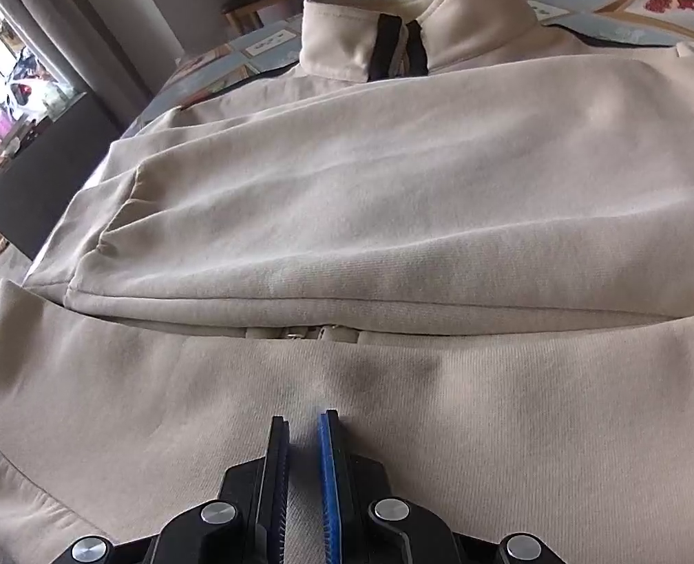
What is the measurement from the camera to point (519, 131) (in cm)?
17.4

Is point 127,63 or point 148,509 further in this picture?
point 127,63

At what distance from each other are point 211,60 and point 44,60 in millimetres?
1188

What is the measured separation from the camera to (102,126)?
122.7 centimetres

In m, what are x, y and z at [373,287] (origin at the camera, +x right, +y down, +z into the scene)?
(0.008, 0.002, 0.135)

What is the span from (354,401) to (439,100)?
16.1 centimetres

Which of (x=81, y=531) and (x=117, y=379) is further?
(x=117, y=379)

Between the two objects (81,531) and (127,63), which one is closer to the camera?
(81,531)

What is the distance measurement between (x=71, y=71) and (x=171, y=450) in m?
1.59

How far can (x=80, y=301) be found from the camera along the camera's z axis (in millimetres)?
190

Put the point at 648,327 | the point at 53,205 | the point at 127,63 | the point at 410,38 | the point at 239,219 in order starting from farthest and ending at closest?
the point at 127,63, the point at 53,205, the point at 410,38, the point at 239,219, the point at 648,327

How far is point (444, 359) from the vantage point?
122 mm

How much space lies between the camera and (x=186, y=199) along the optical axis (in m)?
0.24

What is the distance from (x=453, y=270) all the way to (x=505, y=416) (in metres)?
0.05

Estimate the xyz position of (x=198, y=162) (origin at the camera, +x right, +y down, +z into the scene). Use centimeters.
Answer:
(-9.1, -7.7, 24.8)

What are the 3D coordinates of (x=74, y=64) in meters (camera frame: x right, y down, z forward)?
(-0.935, -0.814, 1.132)

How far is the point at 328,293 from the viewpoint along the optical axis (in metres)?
0.14

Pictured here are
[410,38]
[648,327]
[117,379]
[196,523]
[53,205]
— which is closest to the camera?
[196,523]

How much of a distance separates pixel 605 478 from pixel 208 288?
0.492 ft

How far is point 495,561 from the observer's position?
6.5 cm

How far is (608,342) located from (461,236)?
0.06 meters

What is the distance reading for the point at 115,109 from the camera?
1.31 metres

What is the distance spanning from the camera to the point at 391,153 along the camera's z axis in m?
0.20
